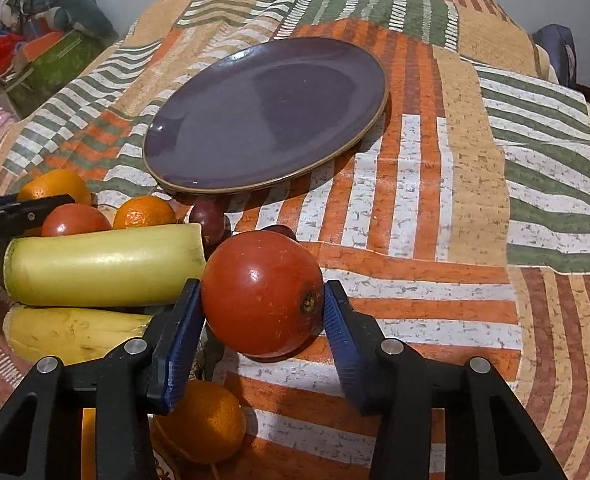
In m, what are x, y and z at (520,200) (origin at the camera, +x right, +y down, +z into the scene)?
(0.125, -0.018, 0.133)

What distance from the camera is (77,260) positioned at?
0.357 ft

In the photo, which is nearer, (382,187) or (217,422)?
(217,422)

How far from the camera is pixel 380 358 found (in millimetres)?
76

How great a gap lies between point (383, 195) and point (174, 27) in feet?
1.375

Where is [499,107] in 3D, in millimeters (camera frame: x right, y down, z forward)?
(158, -93, 177)

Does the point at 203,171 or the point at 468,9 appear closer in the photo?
the point at 203,171

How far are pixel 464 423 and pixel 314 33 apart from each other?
0.350 metres

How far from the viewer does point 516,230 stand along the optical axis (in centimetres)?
13.0

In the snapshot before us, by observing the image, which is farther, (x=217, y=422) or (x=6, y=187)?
(x=6, y=187)

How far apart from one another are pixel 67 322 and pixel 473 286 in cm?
17.9

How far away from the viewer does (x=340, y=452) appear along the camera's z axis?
89 millimetres

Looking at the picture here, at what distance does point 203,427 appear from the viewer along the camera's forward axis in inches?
3.29

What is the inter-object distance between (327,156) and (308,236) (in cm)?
4.3

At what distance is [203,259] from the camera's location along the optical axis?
122 millimetres

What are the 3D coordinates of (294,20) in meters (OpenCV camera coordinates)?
(0.006, -0.271, 0.310)

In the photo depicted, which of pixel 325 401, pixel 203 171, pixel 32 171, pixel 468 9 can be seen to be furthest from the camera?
pixel 468 9

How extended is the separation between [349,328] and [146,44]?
1.627 ft

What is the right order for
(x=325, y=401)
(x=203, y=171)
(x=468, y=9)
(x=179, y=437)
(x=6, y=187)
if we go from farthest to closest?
(x=468, y=9)
(x=6, y=187)
(x=203, y=171)
(x=325, y=401)
(x=179, y=437)

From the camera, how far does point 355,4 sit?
298mm

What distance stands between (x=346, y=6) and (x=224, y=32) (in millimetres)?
166

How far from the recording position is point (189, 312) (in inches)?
3.71

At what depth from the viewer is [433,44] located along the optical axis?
27.2cm
